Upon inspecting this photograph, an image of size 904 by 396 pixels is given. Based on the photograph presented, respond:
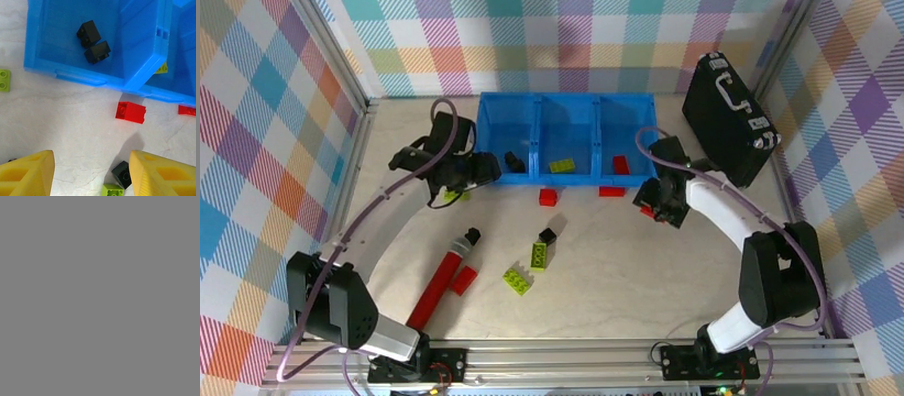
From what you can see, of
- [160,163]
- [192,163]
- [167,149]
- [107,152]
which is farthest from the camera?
[192,163]

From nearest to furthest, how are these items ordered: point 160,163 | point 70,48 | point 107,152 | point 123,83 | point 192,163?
point 160,163
point 123,83
point 70,48
point 107,152
point 192,163

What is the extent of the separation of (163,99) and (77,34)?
192 millimetres

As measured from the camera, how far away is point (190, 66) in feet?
1.063

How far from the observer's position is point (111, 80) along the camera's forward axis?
0.765 ft

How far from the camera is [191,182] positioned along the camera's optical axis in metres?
0.059

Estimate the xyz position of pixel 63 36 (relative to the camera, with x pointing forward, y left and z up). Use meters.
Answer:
(0.262, 0.058, 0.101)

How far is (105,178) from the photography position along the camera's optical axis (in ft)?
0.928

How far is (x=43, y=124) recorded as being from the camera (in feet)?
0.807

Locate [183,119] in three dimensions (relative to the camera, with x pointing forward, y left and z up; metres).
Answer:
(0.362, -0.189, -0.048)

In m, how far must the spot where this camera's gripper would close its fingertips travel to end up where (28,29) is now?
0.134

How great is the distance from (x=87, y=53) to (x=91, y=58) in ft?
0.038

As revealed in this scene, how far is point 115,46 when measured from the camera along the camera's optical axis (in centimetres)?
28.8

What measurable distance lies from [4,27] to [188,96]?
324 mm

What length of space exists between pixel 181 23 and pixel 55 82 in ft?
1.019

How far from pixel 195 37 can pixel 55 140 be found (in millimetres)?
331

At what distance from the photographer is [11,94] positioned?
230 mm

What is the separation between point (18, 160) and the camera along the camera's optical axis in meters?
0.075

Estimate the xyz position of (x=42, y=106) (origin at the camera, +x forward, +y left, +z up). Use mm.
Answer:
(247, 87, -13)

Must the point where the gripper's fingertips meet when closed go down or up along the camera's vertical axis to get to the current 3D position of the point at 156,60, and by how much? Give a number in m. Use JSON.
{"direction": "up", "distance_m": 0.081}

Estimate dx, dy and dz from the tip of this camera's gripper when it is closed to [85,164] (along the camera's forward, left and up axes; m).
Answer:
(0.177, 0.017, -0.077)

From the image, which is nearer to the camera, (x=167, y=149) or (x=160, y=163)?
(x=160, y=163)

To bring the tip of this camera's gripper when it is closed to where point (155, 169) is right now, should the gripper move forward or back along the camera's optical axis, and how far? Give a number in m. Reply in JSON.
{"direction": "back", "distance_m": 0.024}

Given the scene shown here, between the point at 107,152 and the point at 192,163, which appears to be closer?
the point at 107,152

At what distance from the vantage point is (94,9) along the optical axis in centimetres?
28.7

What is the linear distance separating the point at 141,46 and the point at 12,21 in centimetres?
19.4

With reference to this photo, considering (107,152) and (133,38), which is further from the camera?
(107,152)
